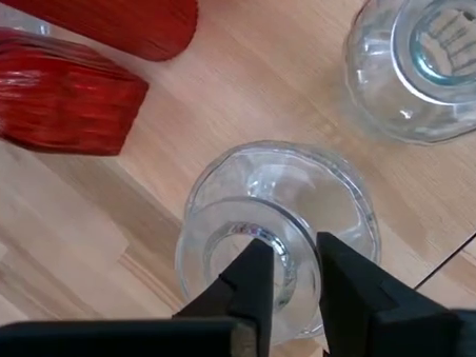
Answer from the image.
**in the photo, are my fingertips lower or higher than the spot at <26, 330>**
The fingertips are higher in the photo.

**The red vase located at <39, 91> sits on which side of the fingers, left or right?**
Pretty sure it's left.

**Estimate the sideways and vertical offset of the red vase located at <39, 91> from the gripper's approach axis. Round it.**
Shift 11 cm left and 4 cm up.

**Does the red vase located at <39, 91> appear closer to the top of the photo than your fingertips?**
Yes.

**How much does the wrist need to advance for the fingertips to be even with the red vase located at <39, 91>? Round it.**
Estimated 6 cm.

